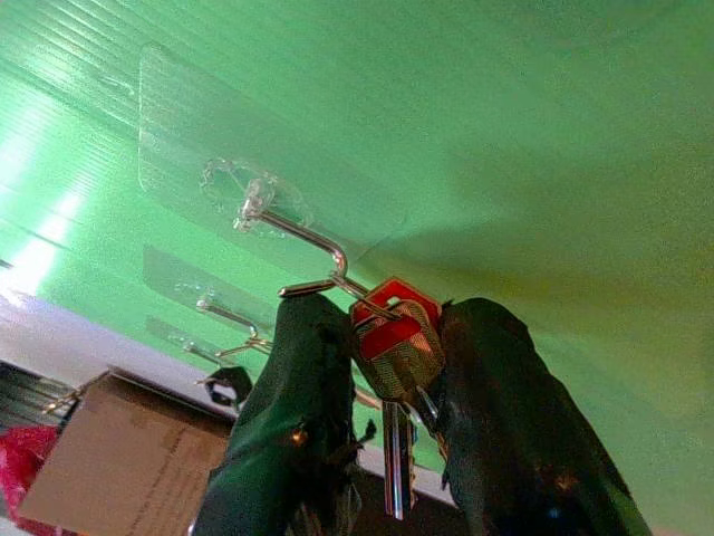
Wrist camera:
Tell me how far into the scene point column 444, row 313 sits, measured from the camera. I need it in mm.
100

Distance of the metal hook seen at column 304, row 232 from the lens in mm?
116

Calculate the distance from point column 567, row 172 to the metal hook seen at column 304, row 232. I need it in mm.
64

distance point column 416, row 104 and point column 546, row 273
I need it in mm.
50

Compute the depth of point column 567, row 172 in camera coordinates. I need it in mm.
75

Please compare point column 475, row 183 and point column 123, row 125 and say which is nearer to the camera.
point column 475, row 183

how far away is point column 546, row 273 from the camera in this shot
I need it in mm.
100

